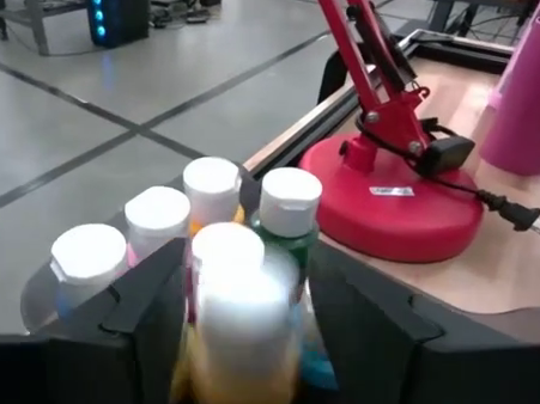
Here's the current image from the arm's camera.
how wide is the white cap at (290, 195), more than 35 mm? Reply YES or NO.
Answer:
NO
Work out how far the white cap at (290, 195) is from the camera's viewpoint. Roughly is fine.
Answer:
17 cm
